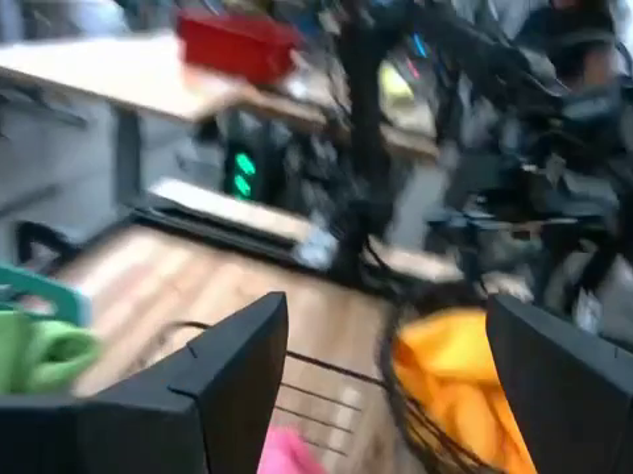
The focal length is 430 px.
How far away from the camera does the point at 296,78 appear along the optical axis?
6.967 feet

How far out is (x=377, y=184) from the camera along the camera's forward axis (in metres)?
0.640

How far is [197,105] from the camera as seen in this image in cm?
145.1

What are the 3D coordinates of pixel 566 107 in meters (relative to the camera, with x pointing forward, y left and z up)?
(0.380, -0.235, 0.122)

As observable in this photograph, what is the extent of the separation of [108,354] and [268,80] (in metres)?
1.669

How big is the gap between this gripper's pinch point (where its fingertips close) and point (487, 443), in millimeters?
346

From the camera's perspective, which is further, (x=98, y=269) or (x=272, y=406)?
(x=98, y=269)

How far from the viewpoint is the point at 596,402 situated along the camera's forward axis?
0.062 meters

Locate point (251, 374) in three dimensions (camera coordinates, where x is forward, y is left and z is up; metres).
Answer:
(0.078, 0.012, -0.025)

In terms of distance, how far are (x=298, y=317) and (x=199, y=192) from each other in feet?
1.298

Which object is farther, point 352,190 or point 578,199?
point 352,190

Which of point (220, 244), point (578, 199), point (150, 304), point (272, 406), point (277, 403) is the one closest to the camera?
point (272, 406)

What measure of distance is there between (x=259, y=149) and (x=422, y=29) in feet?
5.894

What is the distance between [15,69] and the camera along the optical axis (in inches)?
54.79

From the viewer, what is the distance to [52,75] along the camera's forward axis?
140.3cm

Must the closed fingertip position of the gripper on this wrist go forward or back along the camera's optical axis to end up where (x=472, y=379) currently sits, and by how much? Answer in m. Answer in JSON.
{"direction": "forward", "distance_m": 0.287}

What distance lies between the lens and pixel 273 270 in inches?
27.32

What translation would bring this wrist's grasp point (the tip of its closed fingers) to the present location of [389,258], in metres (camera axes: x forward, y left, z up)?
(0.666, -0.115, -0.020)

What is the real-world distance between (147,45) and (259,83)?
645 millimetres

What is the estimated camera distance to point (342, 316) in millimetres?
625

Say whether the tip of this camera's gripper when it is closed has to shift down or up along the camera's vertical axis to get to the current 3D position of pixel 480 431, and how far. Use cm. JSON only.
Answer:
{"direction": "down", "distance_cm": 16.0}

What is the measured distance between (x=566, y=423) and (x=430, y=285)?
1.740 ft

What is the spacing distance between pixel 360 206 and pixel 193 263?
0.271 m

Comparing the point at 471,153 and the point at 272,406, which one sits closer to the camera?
the point at 272,406

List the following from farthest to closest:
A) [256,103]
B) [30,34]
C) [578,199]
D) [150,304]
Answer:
[30,34], [256,103], [150,304], [578,199]

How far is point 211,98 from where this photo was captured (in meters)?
1.565

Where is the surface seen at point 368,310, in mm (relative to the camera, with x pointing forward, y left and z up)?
(647, -81, -111)
